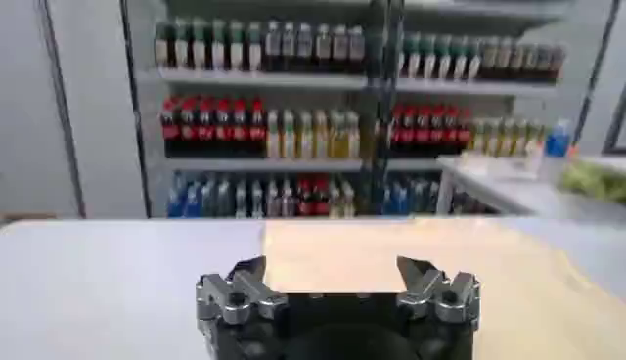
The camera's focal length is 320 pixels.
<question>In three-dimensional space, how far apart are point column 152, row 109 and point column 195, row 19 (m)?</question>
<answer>0.53 m</answer>
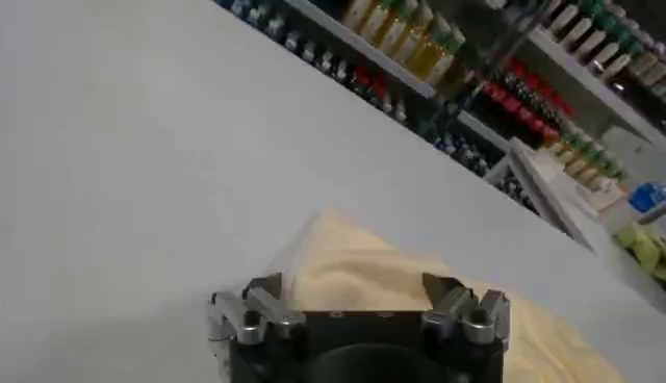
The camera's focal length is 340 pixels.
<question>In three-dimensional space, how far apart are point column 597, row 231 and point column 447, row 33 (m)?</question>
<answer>0.79 m</answer>
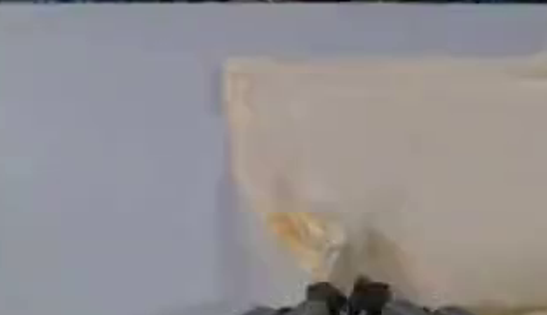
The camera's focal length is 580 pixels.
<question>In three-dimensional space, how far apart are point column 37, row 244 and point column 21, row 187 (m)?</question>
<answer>0.05 m</answer>
